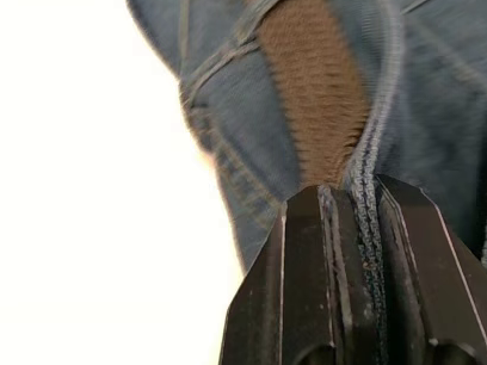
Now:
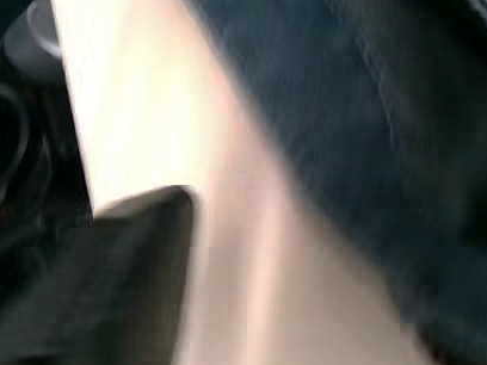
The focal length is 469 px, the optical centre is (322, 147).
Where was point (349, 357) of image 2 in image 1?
out of view
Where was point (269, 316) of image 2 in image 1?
out of view
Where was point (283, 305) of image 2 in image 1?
out of view
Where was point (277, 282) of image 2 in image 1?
out of view
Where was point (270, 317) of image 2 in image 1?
out of view
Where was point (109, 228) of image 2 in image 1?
on the gripper
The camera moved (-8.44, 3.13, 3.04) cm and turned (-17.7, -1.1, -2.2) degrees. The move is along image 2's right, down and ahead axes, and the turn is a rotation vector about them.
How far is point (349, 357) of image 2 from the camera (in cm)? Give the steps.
Match in image 1: out of view, so can't triangulate
Depth ≈ 13.6 cm
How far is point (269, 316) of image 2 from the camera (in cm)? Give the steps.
Match in image 1: out of view, so can't triangulate
Depth ≈ 14.7 cm
